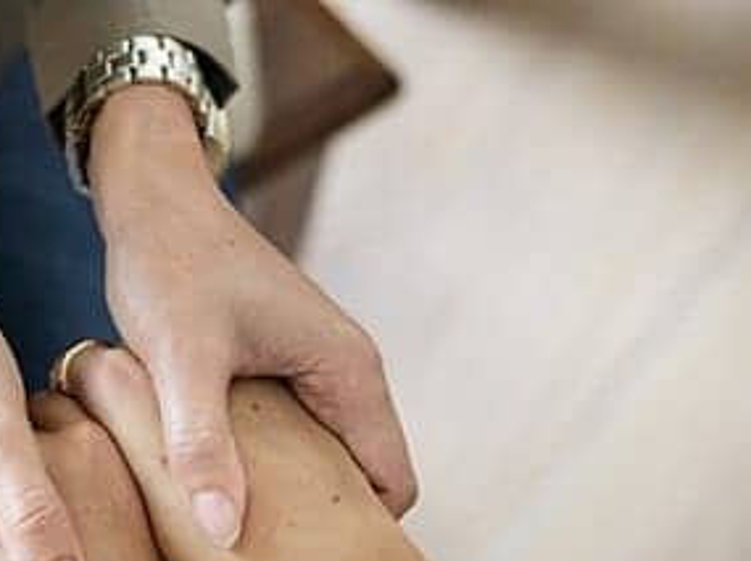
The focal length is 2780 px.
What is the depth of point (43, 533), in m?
1.078
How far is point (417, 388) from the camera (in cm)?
177.1
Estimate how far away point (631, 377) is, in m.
1.768
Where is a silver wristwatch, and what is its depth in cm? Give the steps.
Pixel: (140, 72)
Edge pixels: (67, 104), (209, 90)
Span in pixels = sqrt((209 - 67)**2 + (104 - 90)**2) = 143 px
True span ~ 6.3 cm
Depth = focal length * true span / span in pixels = 2780 * 6.3 / 143 = 122.5 cm
